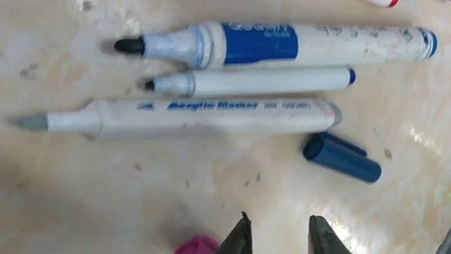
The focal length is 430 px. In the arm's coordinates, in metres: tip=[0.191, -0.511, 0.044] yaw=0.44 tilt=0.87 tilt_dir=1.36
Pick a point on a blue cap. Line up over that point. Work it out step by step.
Blue cap: at (325, 153)
Where the gripper would land: (245, 209)
Offset right in the image ≈ 0.031 m
Offset up in the image ≈ 0.021 m
Image right, in the arm's axes = (cos(yaw), sin(yaw)) = (cos(0.44), sin(0.44)) = (0.905, 0.426)
Image up, in the arm's axes = (-sin(yaw), cos(yaw)) = (-0.426, 0.905)
Move = offset right × image right + offset up × image up = 0.031 × (0.905, 0.426) + 0.021 × (-0.426, 0.905) = (0.019, 0.032) m
Target = tip + move = (0.191, -0.511) + (0.019, 0.032) = (0.210, -0.479) m
Distance to move = √(0.019² + 0.032²) = 0.037 m
Lined up before the move (within 0.02 m)? 0.037 ≥ 0.02, so no
